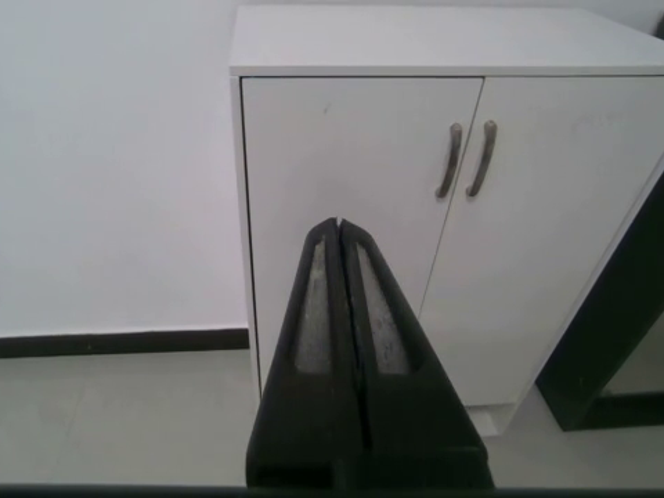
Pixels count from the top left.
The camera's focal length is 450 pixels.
Need depth of the surface at (x=213, y=150) from the camera. In mm, please. Answer in a sentence.
The surface at (x=213, y=150) has a depth from the camera of 861 mm.
Compute the depth of the surface at (x=595, y=201) in camera coordinates. In mm, please. Answer in a sentence.
In camera coordinates, the surface at (x=595, y=201) has a depth of 670 mm.
Checking: how far is the surface at (x=625, y=403) from my camera right now? In mm, please. Answer in a sentence.
The surface at (x=625, y=403) is at a depth of 1105 mm.
What's the distance from my viewpoint to the surface at (x=198, y=199)? In mm, please. Answer in a sentence.
In this image, the depth of the surface at (x=198, y=199) is roughly 926 mm.
Please compare the surface at (x=169, y=433) and the surface at (x=282, y=240) and say which is nearer to the camera. Answer in a sentence.
Checking the surface at (x=169, y=433) against the surface at (x=282, y=240), the one with less depth is the surface at (x=282, y=240).
What's the z-distance of the surface at (x=583, y=25) from the camera? In mm, please. Answer in a sentence.
The camera is separated from the surface at (x=583, y=25) by 701 mm.
Using depth, how far is the surface at (x=595, y=201) from the surface at (x=282, y=240)? In mm, please. Answer in a sentence.
Between the surface at (x=595, y=201) and the surface at (x=282, y=240), the distance is 452 mm.
